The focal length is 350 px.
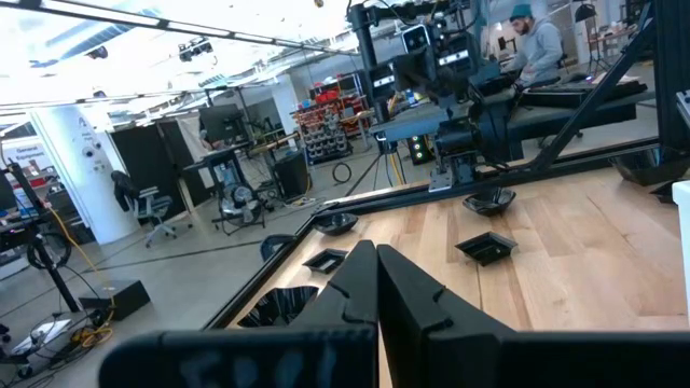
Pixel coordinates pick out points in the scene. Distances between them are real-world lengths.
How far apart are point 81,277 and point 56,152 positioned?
6.439 ft

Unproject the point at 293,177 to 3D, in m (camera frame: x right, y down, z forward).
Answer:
(-0.671, -0.248, 4.329)

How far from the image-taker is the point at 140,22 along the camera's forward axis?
3569 millimetres

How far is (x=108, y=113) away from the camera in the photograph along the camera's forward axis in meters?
4.71

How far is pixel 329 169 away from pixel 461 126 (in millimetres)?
4144

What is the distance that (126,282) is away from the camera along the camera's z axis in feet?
10.17

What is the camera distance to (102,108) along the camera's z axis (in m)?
4.66

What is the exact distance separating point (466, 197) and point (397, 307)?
0.53 metres

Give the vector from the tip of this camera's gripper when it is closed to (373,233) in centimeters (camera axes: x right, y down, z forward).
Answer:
(3.2, 4.1, 47.3)

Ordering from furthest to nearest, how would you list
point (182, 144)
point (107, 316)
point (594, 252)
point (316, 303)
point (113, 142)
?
point (182, 144) → point (113, 142) → point (107, 316) → point (594, 252) → point (316, 303)

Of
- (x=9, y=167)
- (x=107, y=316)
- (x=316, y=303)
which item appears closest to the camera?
(x=316, y=303)

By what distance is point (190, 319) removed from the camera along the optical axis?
2389 mm

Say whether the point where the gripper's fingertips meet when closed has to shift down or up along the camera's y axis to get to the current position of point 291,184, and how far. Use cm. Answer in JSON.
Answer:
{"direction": "up", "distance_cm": 17.5}

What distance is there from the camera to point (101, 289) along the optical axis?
10.153ft

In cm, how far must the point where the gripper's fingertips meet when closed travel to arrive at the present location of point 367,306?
4.4

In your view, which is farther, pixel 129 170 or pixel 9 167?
pixel 129 170

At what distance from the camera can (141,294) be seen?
309.5 cm

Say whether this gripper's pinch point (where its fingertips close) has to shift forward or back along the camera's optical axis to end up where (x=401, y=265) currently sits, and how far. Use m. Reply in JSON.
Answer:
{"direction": "back", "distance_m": 0.022}

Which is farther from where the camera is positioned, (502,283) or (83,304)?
(83,304)

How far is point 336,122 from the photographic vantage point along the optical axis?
483.9cm

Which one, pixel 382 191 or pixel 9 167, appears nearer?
pixel 382 191

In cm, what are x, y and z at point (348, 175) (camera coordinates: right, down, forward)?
(0.8, -26.8, 423.1)

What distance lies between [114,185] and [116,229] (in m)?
0.61

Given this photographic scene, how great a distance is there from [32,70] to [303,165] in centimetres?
326.3

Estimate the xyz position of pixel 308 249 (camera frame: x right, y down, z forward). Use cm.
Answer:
(-6.9, 9.2, 61.4)

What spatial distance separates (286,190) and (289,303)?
401.8cm

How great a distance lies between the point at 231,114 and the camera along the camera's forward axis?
4.49 m
